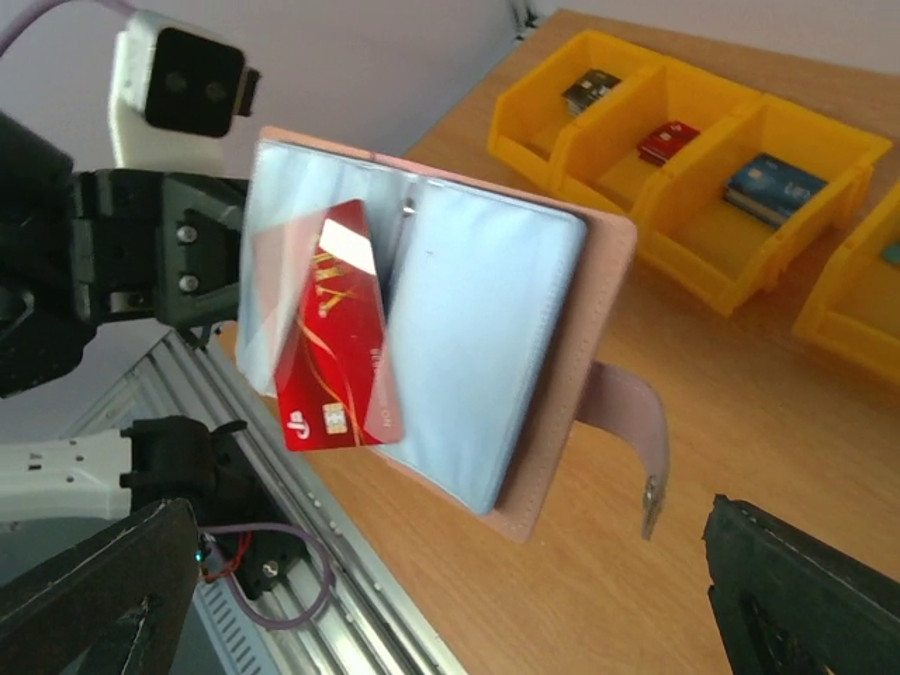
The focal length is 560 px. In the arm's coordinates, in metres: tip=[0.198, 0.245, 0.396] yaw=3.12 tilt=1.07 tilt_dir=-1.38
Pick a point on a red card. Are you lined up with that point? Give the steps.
Red card: at (335, 386)
Where the gripper would land, going straight down: (637, 654)
Offset right in the picture ≈ -0.063 m
Offset up in the picture ≈ 0.067 m
Picture right, in the arm's axes = (cos(yaw), sin(yaw)) = (cos(3.12), sin(3.12)) = (-1.000, 0.022)
Picture up, in the arm's axes = (-sin(yaw), cos(yaw)) = (-0.022, -1.000)
Move = offset right * picture right + offset up * picture up = -0.063 * (-1.000, 0.022) + 0.067 * (-0.022, -1.000) = (0.062, -0.068) m
New position = tip + move = (0.198, 0.245) + (0.062, -0.068) = (0.260, 0.177) m
Length of the move = sqrt(0.062^2 + (-0.068)^2) = 0.092 m
Lined up (within 0.02 m)? 0.092 >= 0.02, so no
